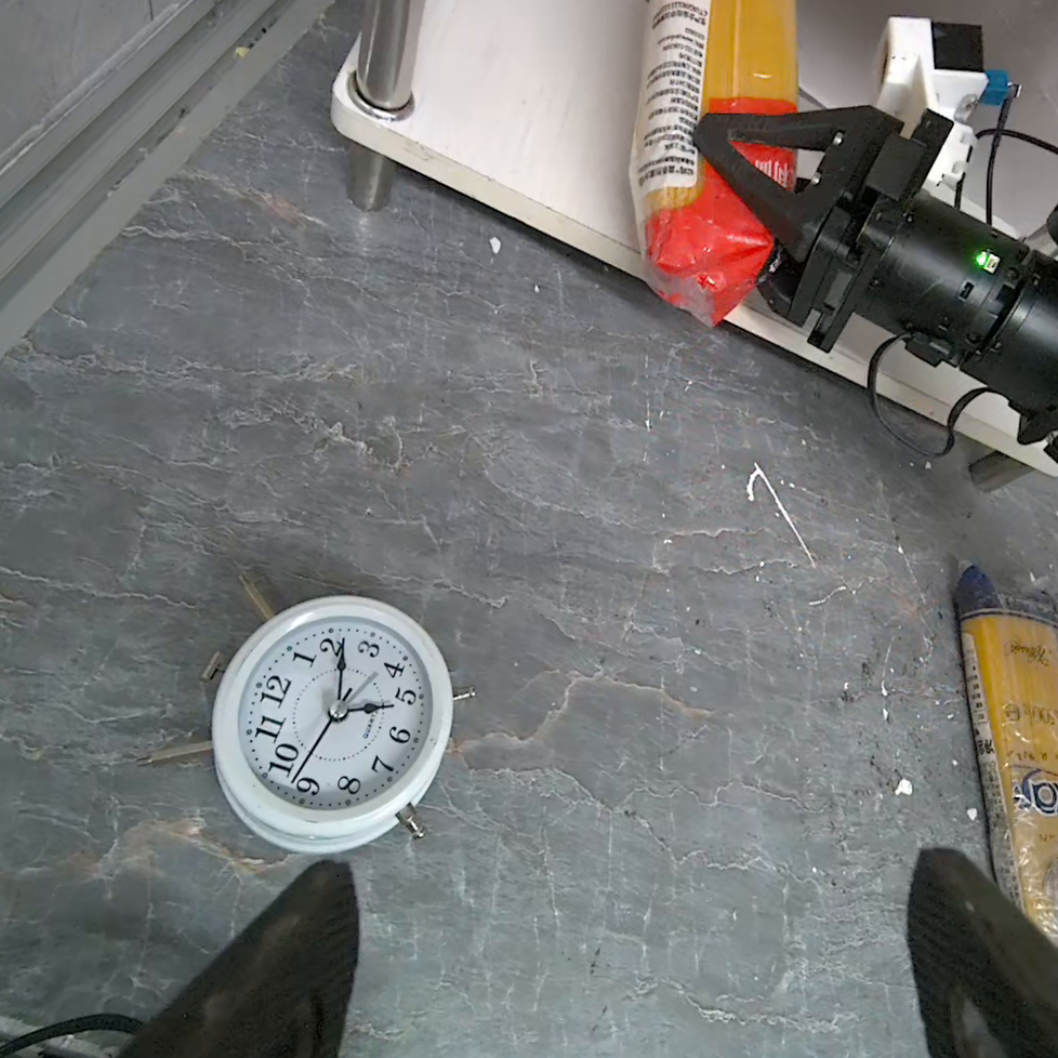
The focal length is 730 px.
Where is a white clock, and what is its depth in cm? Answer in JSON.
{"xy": [332, 704], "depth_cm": 26.7}
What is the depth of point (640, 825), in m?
0.34
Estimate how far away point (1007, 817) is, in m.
0.42
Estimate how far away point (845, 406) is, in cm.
51.2
